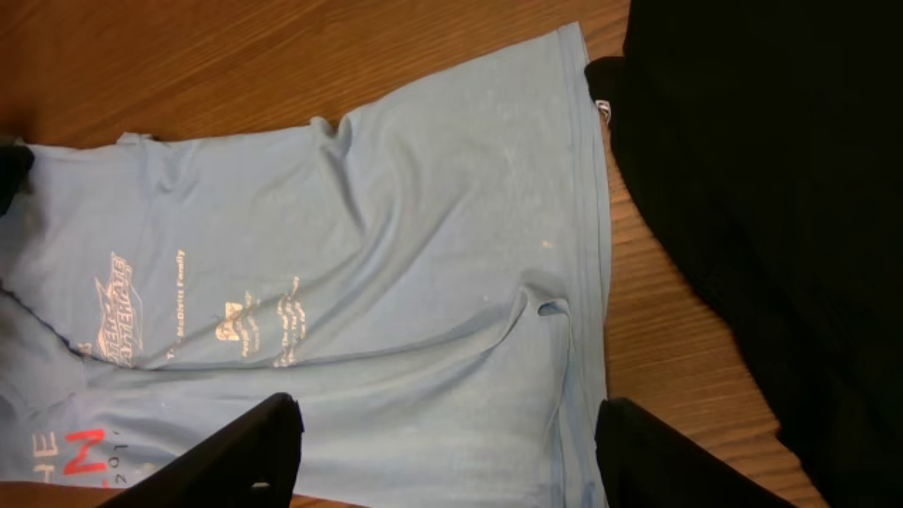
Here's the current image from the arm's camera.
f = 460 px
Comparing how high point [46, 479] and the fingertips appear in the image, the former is lower.
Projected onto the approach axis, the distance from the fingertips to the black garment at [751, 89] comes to 22.8 cm.
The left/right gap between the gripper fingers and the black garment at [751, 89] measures 18.7 cm to the right.
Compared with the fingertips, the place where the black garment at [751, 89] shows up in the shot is higher.
